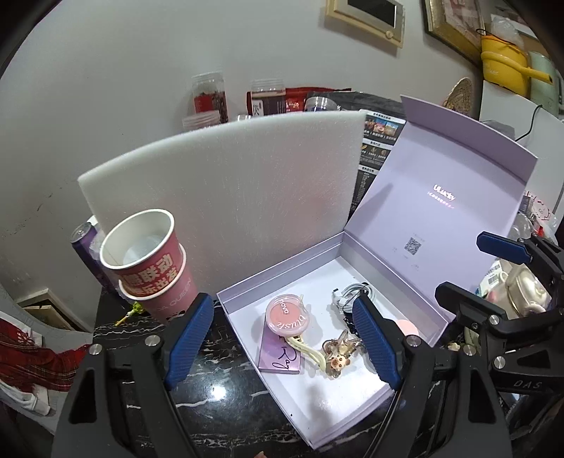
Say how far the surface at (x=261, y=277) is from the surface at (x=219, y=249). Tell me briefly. Looks like 2.8 inches.
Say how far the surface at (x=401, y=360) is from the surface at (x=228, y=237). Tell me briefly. Looks like 9.2 inches.
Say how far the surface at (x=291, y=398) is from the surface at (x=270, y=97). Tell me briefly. Looks like 16.9 inches.
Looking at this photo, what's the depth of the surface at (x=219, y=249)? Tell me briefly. The depth is 10.6 inches.
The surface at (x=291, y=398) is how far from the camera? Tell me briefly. 8.2 inches.
